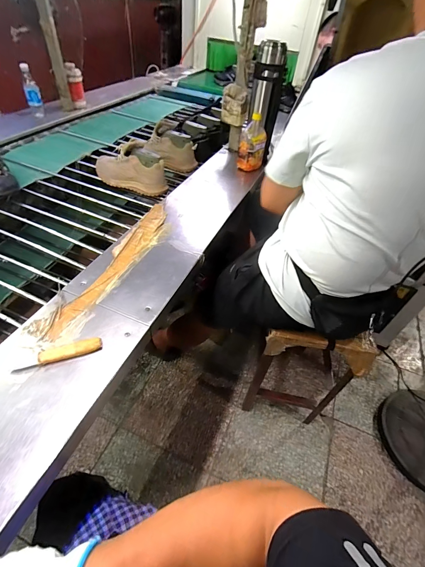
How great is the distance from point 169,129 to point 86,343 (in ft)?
3.09

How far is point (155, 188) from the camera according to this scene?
3.298ft

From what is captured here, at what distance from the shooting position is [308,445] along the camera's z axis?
1123 mm

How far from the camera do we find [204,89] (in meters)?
2.29

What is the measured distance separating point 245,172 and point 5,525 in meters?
1.18

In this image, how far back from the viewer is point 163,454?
106.7 centimetres

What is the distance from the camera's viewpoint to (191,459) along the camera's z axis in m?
1.07

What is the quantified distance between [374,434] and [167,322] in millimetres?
1028

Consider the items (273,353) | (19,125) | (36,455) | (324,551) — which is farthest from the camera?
(19,125)

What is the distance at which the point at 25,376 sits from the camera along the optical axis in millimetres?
515

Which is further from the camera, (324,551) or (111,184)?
(111,184)

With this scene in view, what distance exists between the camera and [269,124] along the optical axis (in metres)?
1.11

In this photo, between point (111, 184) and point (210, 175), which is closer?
point (111, 184)

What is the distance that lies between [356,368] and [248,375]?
59.9 centimetres

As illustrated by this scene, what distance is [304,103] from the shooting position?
55.9 centimetres

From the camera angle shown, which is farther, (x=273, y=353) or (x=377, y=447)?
(x=377, y=447)

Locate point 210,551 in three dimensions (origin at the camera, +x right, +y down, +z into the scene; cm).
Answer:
(-0.2, 26.2, 27.8)

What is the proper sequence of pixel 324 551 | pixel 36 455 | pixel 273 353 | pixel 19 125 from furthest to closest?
pixel 19 125 > pixel 273 353 > pixel 36 455 > pixel 324 551

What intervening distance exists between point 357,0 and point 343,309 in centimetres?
99.8

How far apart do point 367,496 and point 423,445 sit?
309 mm

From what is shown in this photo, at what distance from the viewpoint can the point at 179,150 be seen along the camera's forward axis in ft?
3.70

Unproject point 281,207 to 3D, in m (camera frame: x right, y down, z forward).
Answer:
(0.179, -0.197, 0.741)

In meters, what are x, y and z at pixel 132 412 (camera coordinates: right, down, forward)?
(-0.326, 0.523, 1.154)
